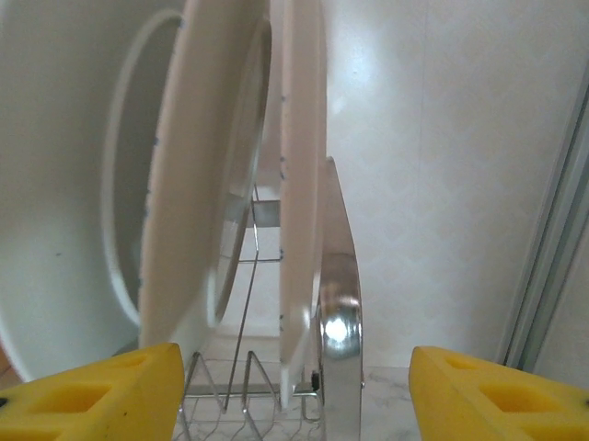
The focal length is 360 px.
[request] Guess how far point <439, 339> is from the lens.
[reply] Approx. 55.5 cm
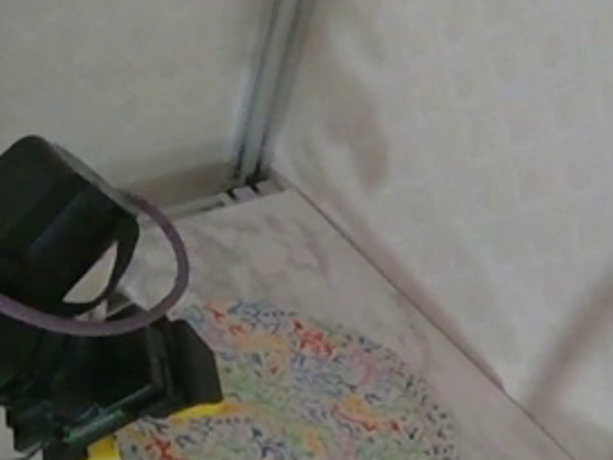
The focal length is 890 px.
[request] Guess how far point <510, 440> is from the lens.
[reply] Approx. 73.6 cm
